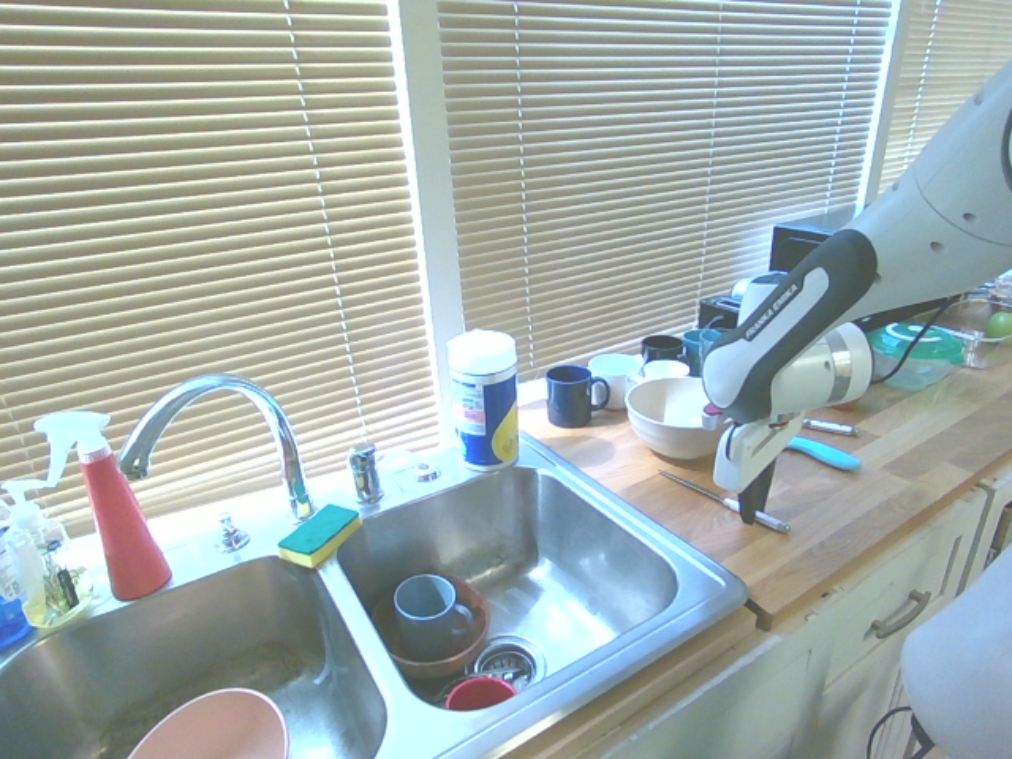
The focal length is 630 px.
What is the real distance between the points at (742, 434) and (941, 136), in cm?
39.4
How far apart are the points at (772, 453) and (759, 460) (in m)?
0.04
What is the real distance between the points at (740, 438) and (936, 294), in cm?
29.7
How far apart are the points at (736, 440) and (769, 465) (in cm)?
14.3
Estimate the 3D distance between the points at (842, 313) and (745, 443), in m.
0.26
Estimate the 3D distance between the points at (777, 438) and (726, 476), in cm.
11.0
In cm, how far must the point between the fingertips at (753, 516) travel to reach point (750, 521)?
3.6
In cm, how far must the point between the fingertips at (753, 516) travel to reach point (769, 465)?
7.9
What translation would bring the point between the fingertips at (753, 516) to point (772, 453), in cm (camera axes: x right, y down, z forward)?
0.1, -9.7, -6.0
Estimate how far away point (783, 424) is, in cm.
79.3
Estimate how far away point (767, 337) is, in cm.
59.6
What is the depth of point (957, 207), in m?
0.44
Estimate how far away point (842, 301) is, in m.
0.52
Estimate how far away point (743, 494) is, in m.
0.84
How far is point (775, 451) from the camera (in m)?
0.83
